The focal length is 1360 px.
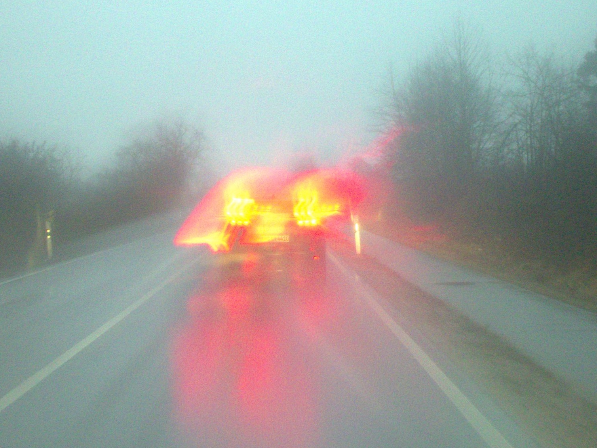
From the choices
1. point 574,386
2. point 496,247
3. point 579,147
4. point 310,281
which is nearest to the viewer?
point 574,386

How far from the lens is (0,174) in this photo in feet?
163

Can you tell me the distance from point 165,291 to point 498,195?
87.6 feet

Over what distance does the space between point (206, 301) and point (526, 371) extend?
345 inches

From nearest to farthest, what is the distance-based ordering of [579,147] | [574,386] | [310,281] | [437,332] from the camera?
[574,386] → [437,332] → [310,281] → [579,147]

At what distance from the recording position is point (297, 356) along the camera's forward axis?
2140 centimetres

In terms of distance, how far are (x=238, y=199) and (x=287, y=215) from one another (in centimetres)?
82

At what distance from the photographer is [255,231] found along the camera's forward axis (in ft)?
70.3

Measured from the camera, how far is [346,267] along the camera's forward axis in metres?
21.5

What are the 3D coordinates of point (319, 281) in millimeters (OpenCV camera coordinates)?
(328, 904, 21506)

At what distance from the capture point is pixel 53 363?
11615mm

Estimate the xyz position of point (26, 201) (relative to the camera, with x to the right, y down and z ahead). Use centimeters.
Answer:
(-1002, -84, 4991)

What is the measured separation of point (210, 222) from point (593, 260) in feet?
29.8

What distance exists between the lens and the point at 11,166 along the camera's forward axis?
50233 mm

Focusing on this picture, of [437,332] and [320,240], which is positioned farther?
[320,240]

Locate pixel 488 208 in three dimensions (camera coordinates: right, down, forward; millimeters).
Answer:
(6478, -528, 46183)

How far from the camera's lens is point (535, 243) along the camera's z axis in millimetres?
33967

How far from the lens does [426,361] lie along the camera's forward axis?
41.9 feet

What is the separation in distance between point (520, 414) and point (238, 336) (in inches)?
454

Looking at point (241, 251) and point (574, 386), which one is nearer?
point (574, 386)

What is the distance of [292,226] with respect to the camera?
2142 centimetres

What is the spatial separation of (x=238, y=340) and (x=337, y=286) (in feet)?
5.86
